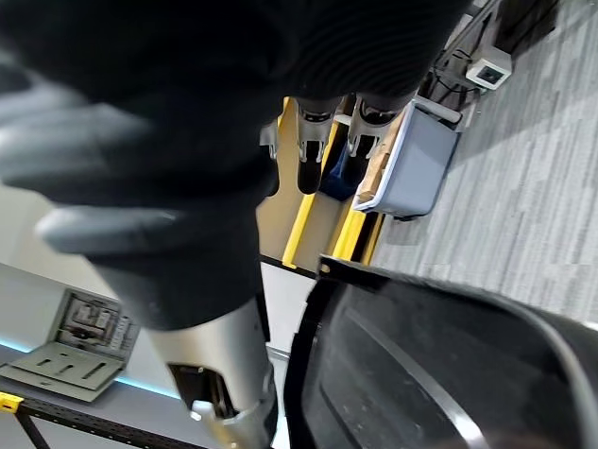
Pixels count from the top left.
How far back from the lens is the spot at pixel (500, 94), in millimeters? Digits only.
1210
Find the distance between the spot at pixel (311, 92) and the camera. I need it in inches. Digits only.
2.5
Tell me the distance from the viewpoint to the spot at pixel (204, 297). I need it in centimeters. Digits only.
6.2
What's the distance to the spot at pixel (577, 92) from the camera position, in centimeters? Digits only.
85.6
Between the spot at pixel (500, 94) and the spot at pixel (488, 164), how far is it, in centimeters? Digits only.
31.5
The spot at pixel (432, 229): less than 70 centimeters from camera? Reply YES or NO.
NO
